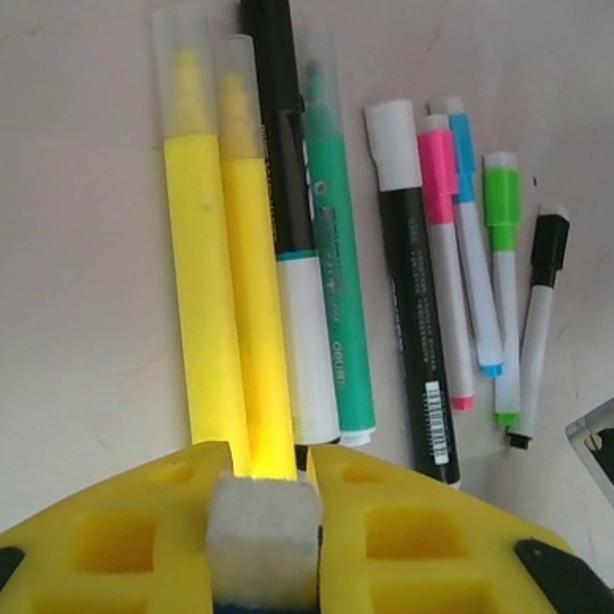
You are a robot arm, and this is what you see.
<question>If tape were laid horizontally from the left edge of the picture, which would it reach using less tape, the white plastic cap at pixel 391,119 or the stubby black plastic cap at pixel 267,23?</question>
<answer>the stubby black plastic cap</answer>
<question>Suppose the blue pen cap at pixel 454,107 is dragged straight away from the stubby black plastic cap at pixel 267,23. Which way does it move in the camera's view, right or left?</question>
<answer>right</answer>
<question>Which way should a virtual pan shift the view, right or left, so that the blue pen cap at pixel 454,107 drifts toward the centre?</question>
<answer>right</answer>
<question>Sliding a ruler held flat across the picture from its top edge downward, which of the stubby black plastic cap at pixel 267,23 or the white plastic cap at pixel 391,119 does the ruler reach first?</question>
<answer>the stubby black plastic cap</answer>
